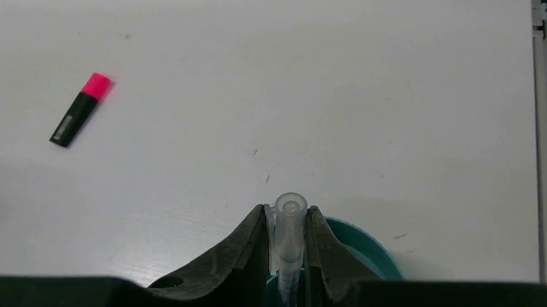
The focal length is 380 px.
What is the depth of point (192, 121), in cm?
44.8
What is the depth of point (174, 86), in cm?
47.4
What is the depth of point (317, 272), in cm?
8.4
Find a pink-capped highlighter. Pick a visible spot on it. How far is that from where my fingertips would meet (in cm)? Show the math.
Where the fingertips would meet: at (286, 214), depth ≈ 14.9 cm
Pink-capped highlighter: at (97, 86), depth ≈ 47.6 cm
Ahead = object depth - fingertip depth = 47.6 - 14.9 = 32.7 cm
Right of the fingertips ≈ -25.6 cm
Down from the fingertips ≈ -12.3 cm
Total distance = √(ahead² + right² + down²) = √(32.7² + (-25.6)² + (-12.3)²) = 43.3 cm
